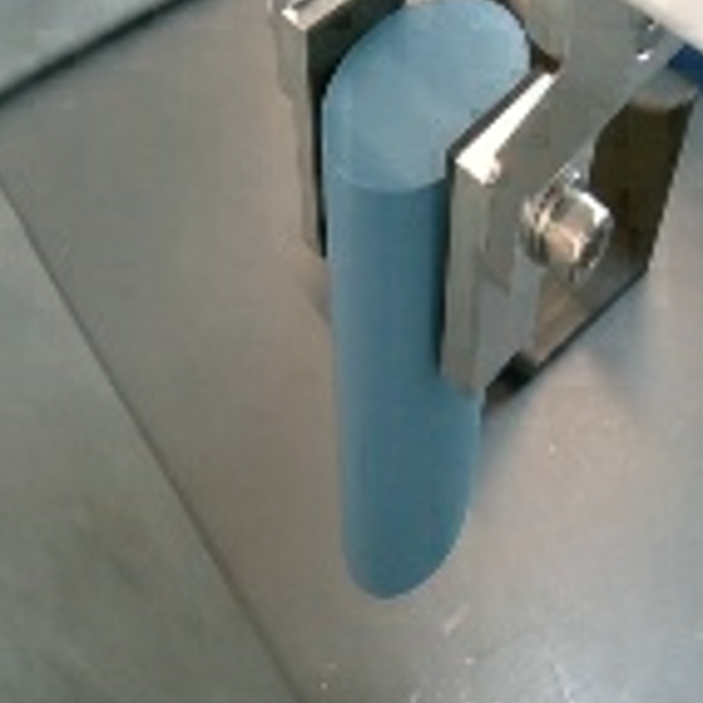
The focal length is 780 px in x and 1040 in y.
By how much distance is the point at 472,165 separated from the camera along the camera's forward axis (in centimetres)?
11.3

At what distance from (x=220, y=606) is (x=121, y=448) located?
2.65 inches

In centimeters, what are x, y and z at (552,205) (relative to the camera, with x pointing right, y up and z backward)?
(2.9, 1.6, -11.2)

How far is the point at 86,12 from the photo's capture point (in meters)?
0.465

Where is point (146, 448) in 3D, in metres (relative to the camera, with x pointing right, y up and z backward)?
(-0.083, -0.030, -0.314)

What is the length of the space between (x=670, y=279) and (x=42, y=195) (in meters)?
0.317

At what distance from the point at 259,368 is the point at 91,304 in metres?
0.089

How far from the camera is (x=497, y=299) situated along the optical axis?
0.129 metres

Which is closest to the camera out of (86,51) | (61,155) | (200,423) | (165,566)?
(165,566)

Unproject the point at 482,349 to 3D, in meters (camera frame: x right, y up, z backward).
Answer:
(0.022, 0.000, -0.131)

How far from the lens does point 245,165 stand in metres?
0.414

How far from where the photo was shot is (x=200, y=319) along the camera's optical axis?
0.364 meters

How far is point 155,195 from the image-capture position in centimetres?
40.6

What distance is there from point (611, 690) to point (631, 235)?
163 millimetres

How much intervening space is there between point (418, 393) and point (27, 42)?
0.391 m

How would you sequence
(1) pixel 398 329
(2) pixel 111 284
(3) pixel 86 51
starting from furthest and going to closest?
1. (3) pixel 86 51
2. (2) pixel 111 284
3. (1) pixel 398 329

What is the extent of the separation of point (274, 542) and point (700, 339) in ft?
0.661

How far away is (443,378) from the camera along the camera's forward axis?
14.4 centimetres

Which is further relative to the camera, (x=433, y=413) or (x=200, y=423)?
(x=200, y=423)

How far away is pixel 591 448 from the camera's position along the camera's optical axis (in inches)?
12.54

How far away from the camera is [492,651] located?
27.8 centimetres

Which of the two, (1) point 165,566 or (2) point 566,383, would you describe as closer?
(1) point 165,566

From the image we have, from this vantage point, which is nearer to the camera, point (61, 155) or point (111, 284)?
point (111, 284)
